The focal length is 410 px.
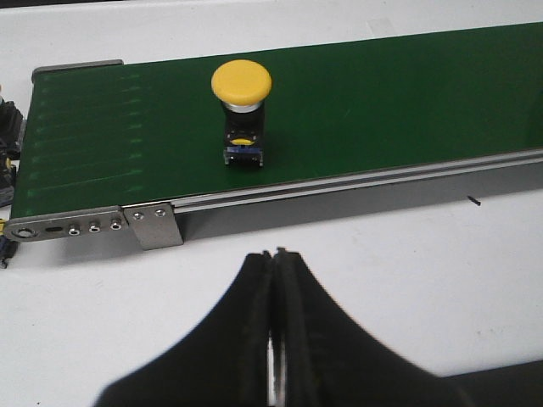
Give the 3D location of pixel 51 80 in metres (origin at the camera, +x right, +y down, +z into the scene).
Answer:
(-0.193, -0.091, 0.366)

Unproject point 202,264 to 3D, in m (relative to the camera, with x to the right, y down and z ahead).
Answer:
(-0.059, 0.067, 0.352)

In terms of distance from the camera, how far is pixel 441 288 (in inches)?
13.63

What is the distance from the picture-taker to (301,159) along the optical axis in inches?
12.81

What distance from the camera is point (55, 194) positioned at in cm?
30.2

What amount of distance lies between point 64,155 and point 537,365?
389 mm

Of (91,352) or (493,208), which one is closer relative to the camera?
(91,352)

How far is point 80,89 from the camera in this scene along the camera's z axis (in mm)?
361

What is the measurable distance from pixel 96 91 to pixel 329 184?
21.5cm

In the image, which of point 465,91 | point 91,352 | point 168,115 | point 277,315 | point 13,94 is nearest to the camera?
point 277,315

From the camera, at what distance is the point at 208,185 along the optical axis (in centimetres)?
31.0

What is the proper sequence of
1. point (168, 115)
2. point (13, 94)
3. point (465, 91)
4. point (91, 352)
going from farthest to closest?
point (13, 94) > point (465, 91) > point (168, 115) > point (91, 352)

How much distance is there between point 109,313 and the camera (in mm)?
328

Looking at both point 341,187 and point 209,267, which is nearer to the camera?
point 341,187

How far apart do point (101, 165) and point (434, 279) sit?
0.284 m

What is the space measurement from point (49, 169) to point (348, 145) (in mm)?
230

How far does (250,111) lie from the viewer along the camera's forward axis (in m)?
0.273

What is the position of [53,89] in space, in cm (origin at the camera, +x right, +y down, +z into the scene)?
(-18.7, -8.2, 36.0)

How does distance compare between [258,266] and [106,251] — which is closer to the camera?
[258,266]

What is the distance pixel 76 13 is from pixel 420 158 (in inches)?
17.89

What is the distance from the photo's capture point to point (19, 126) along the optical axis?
15.34 inches

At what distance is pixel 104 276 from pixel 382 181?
0.239 metres

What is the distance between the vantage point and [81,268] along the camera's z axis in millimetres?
347
